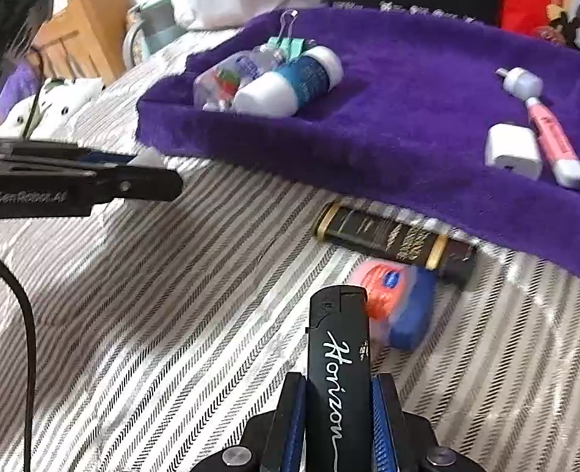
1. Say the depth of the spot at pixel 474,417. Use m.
The distance from the camera to the spot at pixel 474,417 is 0.116 meters.
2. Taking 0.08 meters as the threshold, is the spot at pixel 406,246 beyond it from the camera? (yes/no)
yes
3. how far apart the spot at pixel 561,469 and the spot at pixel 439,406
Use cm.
Between the spot at pixel 561,469 and the spot at pixel 439,406, the distance is 5.8 centimeters.
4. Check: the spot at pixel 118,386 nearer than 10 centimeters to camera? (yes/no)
no
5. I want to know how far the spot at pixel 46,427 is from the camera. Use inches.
The spot at pixel 46,427 sits 6.0 inches from the camera.
